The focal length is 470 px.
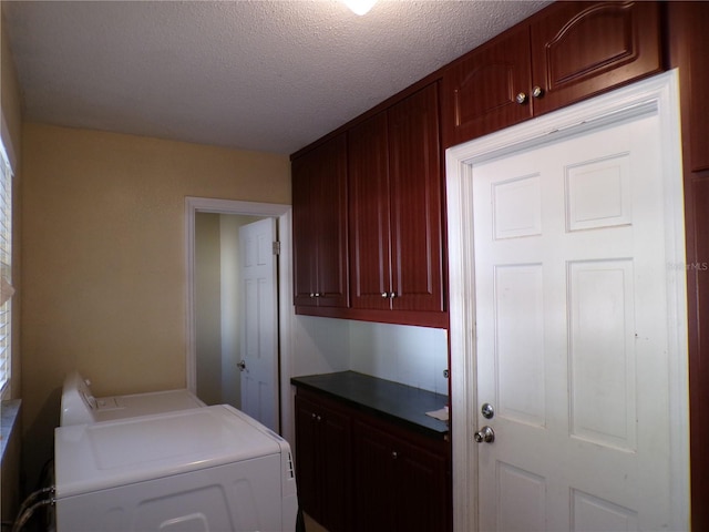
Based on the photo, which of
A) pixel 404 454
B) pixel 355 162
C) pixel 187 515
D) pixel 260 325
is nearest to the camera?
pixel 187 515

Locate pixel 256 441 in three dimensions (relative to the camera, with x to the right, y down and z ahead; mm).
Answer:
(-327, 586, 1562)

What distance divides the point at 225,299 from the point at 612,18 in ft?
11.6

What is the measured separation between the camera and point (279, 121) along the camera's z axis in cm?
251

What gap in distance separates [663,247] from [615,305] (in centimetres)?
22

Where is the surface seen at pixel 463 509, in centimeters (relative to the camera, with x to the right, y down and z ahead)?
(42, 93, 179)

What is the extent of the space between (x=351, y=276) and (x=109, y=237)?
4.59ft

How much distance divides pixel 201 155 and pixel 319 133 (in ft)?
2.55

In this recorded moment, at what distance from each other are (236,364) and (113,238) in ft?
5.54

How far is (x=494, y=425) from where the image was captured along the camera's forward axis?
1.74 m

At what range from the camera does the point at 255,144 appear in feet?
9.64

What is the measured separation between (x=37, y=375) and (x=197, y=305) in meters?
1.74

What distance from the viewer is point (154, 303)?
276 centimetres

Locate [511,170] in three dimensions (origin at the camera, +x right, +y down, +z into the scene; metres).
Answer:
(0.57, -0.35, 1.70)

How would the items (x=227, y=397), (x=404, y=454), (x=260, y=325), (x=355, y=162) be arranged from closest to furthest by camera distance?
(x=404, y=454) < (x=355, y=162) < (x=260, y=325) < (x=227, y=397)

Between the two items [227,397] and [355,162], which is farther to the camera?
[227,397]

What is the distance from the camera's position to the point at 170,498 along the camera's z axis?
1345mm

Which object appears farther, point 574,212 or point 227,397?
point 227,397

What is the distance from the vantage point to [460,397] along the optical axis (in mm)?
1813

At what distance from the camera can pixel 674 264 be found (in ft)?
3.96

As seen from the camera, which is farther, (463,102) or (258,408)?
(258,408)

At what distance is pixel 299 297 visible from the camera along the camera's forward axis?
122 inches

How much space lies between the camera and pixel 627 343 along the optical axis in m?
1.36
